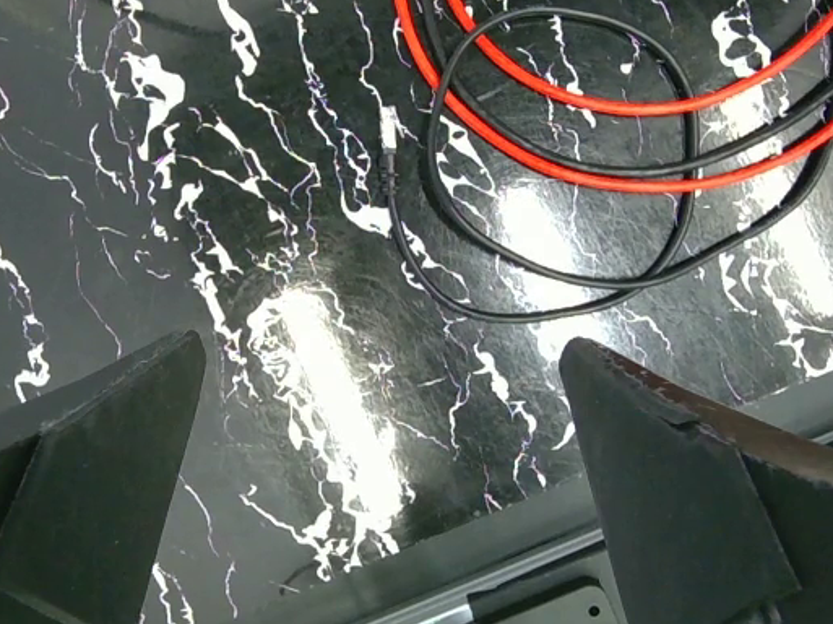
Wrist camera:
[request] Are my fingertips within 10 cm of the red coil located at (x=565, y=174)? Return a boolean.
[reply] false
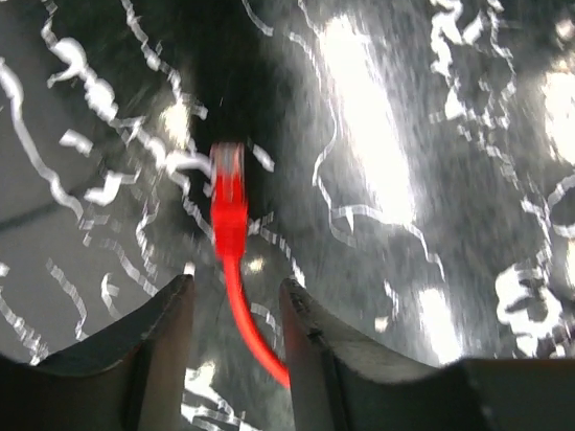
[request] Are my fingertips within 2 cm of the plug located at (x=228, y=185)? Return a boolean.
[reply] false
